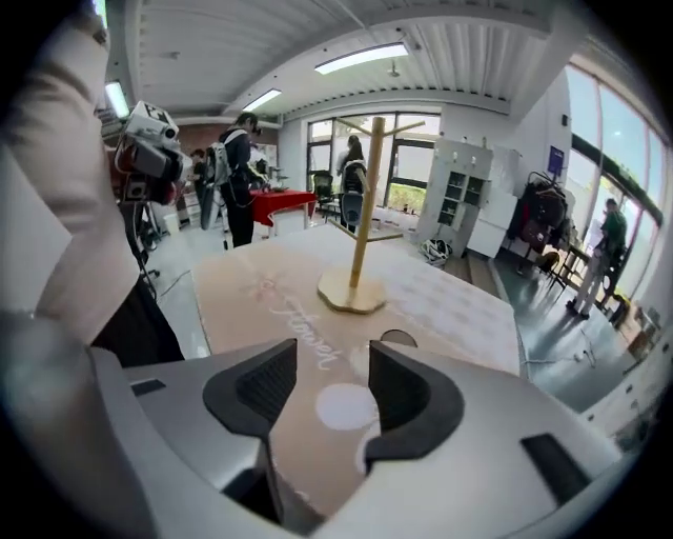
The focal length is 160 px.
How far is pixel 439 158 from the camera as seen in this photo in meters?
1.956

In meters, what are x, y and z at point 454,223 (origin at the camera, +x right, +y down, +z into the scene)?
(1.905, -0.677, 2.126)

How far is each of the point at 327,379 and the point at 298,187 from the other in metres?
5.236

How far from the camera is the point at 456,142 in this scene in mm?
1677

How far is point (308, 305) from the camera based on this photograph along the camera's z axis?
0.999 feet

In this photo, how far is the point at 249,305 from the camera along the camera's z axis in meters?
0.288

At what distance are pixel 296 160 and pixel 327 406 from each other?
5404mm

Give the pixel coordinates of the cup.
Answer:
[399,338]

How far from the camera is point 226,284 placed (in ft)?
1.093

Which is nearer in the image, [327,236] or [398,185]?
[327,236]

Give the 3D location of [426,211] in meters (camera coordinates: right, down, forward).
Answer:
(1.573, -0.947, 2.423)

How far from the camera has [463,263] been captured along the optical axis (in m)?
2.034

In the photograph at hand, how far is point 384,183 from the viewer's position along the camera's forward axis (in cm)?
333.9

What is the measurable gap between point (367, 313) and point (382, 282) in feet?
0.352

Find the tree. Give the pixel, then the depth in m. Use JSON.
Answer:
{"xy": [367, 211], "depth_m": 0.265}

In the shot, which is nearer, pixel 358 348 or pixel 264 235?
pixel 358 348

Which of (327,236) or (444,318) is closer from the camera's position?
(444,318)

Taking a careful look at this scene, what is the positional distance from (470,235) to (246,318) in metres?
3.022

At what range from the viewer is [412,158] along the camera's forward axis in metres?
2.783
